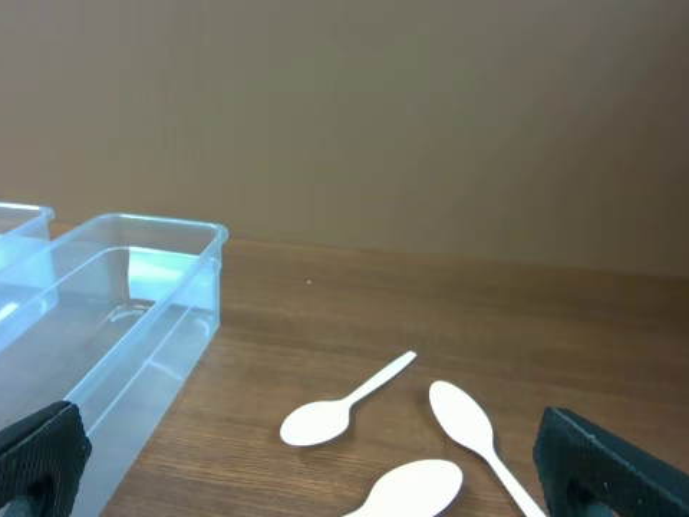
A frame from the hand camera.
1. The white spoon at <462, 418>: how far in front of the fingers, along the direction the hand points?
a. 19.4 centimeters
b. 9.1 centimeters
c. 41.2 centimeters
a.
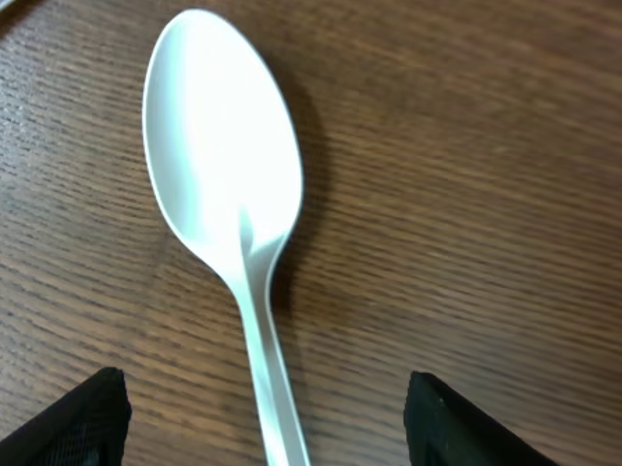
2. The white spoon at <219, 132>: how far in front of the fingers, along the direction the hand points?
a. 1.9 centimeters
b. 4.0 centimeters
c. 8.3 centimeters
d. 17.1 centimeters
b.
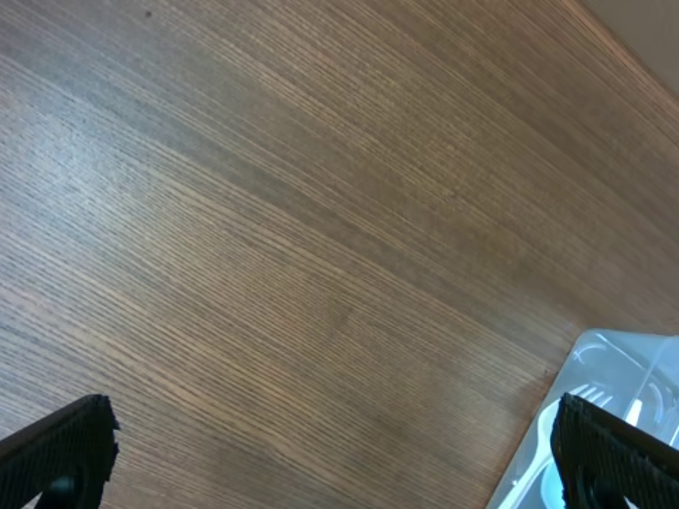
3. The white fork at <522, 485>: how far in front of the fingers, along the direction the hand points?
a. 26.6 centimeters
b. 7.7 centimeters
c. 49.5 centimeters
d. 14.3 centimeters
d.
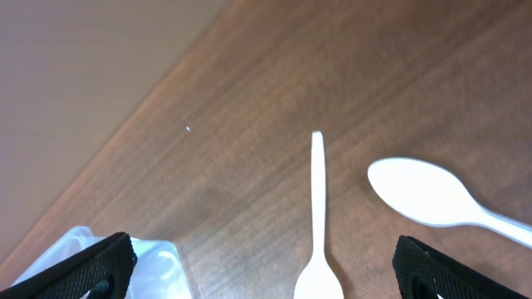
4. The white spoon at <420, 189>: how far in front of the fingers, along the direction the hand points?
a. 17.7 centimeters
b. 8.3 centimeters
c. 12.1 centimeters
b.
